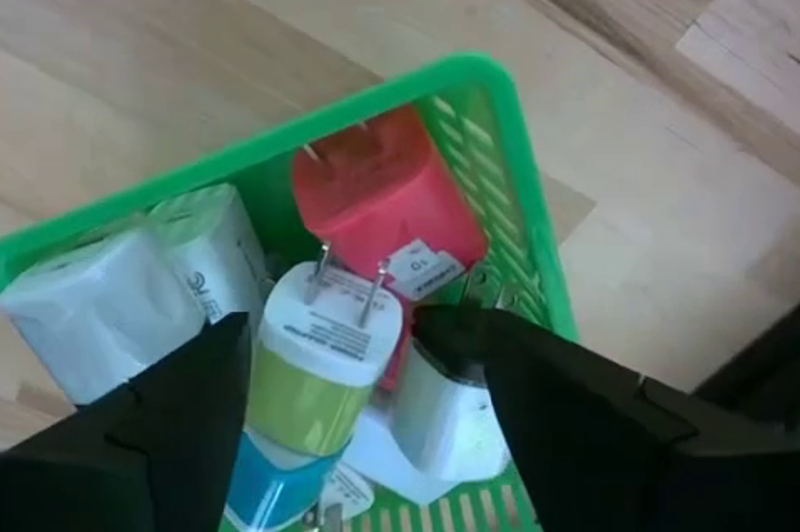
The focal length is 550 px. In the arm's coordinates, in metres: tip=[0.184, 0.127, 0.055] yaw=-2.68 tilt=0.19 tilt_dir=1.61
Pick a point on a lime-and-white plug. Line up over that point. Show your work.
Lime-and-white plug: at (329, 367)
Where the gripper would land: (379, 290)
Offset right in the image ≈ -0.009 m
Offset up in the image ≈ -0.010 m
Image right, in the arm's axes = (cos(yaw), sin(yaw)) = (cos(-2.68), sin(-2.68)) = (-0.895, -0.445)
Image up, in the arm's axes = (-sin(yaw), cos(yaw)) = (0.445, -0.895)
Move = offset right * image right + offset up * image up = -0.009 * (-0.895, -0.445) + (-0.010) * (0.445, -0.895) = (0.004, 0.013) m
Goal = tip + move = (0.184, 0.127) + (0.004, 0.013) = (0.188, 0.140) m
Distance to move = sqrt(0.004^2 + 0.013^2) = 0.014 m
Lined up before moving (within 0.02 m)? 0.014 < 0.02, so yes
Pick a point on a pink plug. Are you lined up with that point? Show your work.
Pink plug: at (371, 194)
Where the gripper would land: (379, 290)
Offset right in the image ≈ -0.003 m
Offset up in the image ≈ 0.021 m
Image right, in the arm's axes = (cos(yaw), sin(yaw)) = (cos(-2.68), sin(-2.68)) = (-0.895, -0.445)
Image up, in the arm's axes = (-sin(yaw), cos(yaw)) = (0.445, -0.895)
Move = offset right * image right + offset up * image up = -0.003 * (-0.895, -0.445) + 0.021 * (0.445, -0.895) = (0.012, -0.017) m
Goal = tip + move = (0.184, 0.127) + (0.012, -0.017) = (0.196, 0.110) m
Distance to move = sqrt(0.012^2 + (-0.017)^2) = 0.021 m
Lined up (within 0.02 m)? 0.021 >= 0.02, so no
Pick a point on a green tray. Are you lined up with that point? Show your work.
Green tray: at (515, 135)
Where the gripper would land: (379, 290)
Offset right in the image ≈ 0.022 m
Offset up in the image ≈ 0.040 m
Image right, in the arm's axes = (cos(yaw), sin(yaw)) = (cos(-2.68), sin(-2.68)) = (-0.895, -0.445)
Image up, in the arm's axes = (-sin(yaw), cos(yaw)) = (0.445, -0.895)
Move = offset right * image right + offset up * image up = 0.022 * (-0.895, -0.445) + 0.040 * (0.445, -0.895) = (-0.002, -0.046) m
Goal = tip + move = (0.184, 0.127) + (-0.002, -0.046) = (0.182, 0.081) m
Distance to move = sqrt((-0.002)^2 + (-0.046)^2) = 0.046 m
Lined up (within 0.02 m)? 0.046 >= 0.02, so no
